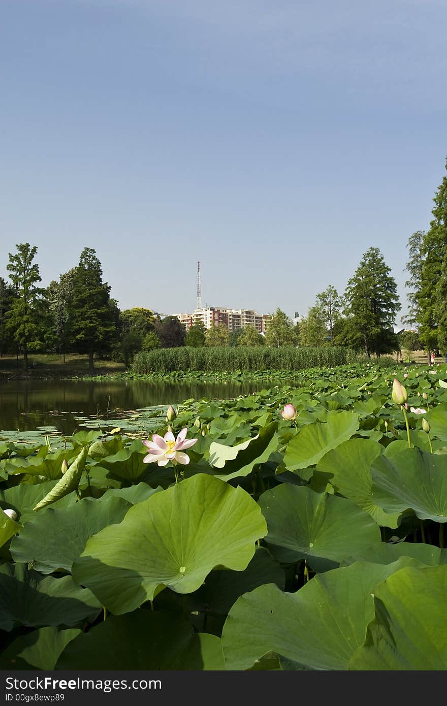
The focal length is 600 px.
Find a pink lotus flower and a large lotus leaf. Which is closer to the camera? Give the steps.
Pink lotus flower: at (168, 448), depth ≈ 223.4 cm
Large lotus leaf: at (307, 618), depth ≈ 145.7 cm
Comparison: 145.7 < 223.4
Answer: large lotus leaf
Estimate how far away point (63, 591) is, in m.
1.75
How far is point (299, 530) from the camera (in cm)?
197.6
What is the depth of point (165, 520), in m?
1.76
